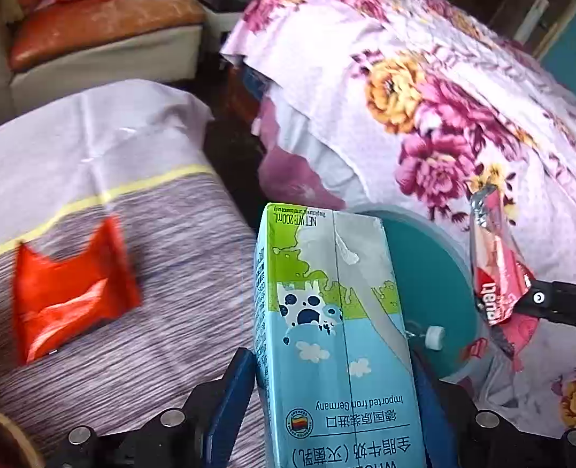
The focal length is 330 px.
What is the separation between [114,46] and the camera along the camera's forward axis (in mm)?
770

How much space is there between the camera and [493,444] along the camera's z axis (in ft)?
0.174

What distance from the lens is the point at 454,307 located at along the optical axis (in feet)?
1.299

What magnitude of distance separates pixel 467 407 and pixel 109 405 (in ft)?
0.659

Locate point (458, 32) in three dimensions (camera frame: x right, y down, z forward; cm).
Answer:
(42.2, -55.4, 66.7)

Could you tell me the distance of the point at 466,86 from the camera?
430mm

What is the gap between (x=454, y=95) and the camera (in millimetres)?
404

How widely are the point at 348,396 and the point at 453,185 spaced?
375 millimetres

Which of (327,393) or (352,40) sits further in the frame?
(352,40)

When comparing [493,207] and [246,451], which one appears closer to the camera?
[493,207]

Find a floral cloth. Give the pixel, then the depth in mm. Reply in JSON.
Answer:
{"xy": [444, 87], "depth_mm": 409}

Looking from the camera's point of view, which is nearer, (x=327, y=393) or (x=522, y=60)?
(x=327, y=393)

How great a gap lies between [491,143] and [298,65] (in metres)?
0.354

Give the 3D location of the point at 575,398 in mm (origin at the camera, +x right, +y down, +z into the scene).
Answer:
(393, 215, 277)

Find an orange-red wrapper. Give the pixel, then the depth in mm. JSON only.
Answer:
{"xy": [70, 291], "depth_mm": 176}

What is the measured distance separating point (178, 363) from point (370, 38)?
537 millimetres

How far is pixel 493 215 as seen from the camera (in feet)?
0.467

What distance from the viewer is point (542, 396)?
12.75 inches

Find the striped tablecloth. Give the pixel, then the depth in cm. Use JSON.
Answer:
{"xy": [150, 382], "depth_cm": 18.3}

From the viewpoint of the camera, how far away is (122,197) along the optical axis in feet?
0.845

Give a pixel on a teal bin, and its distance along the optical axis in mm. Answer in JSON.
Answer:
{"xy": [436, 280], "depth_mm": 427}
